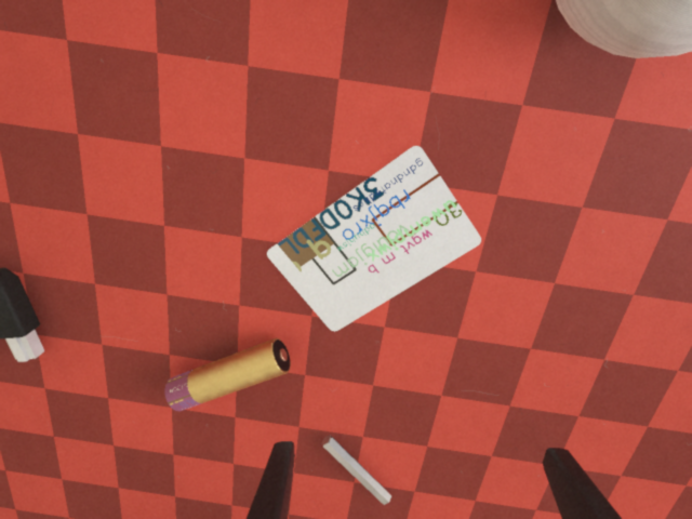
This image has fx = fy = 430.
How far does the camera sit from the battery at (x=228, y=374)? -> 21.2 centimetres.
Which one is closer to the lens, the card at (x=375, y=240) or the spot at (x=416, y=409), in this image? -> The card at (x=375, y=240).
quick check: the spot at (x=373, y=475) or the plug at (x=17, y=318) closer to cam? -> The plug at (x=17, y=318).
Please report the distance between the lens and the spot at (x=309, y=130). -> 18.0 centimetres.
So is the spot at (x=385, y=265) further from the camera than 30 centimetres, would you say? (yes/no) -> No.
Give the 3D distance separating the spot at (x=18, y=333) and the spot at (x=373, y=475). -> 20.7 centimetres.
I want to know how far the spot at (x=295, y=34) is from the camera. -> 16.6 centimetres.
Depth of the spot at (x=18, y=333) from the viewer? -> 21.5 centimetres.
